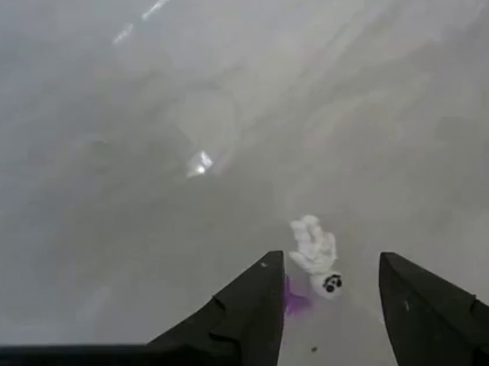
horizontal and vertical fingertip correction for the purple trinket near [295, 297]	1.2 centimetres to the left, 3.9 centimetres down
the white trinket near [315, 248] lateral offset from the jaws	0.3 centimetres to the left
